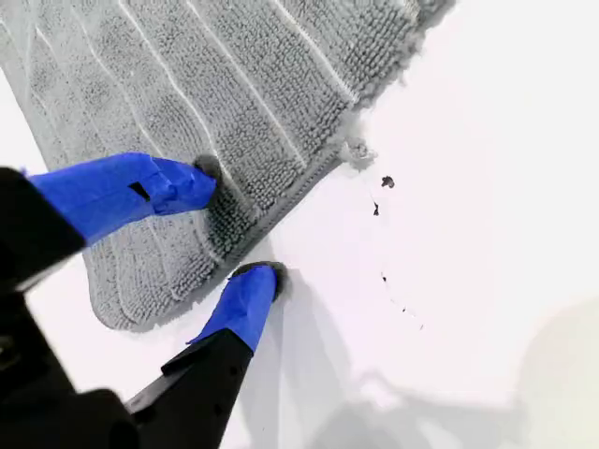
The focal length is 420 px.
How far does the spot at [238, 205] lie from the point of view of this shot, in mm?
160 millimeters
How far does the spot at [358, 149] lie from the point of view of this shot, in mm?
135 millimeters
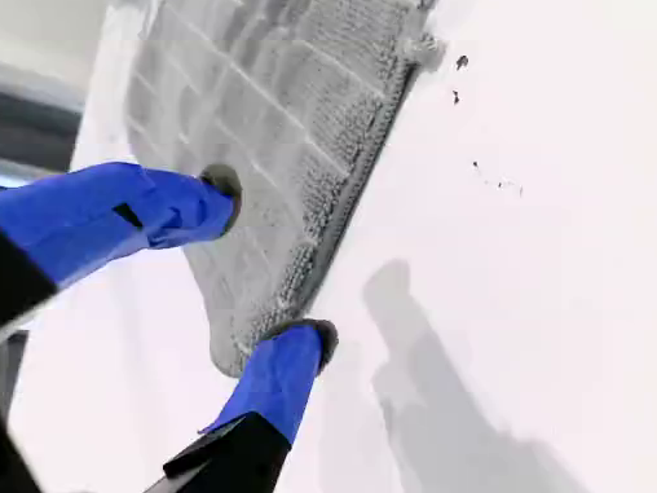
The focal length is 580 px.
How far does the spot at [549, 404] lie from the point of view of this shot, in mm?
110 millimeters
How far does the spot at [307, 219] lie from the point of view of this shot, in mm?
183 millimeters
